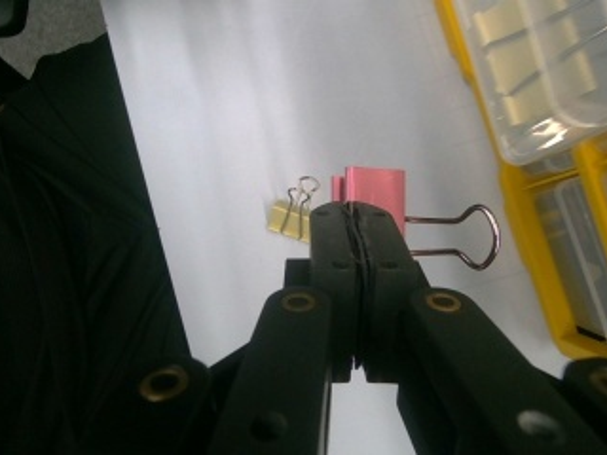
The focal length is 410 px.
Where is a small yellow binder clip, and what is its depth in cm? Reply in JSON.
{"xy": [289, 220], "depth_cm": 35.1}
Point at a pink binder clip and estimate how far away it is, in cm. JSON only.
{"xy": [372, 184], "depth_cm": 14.8}
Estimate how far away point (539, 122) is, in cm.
25.6
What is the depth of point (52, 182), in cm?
42.7
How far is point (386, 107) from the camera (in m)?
0.364
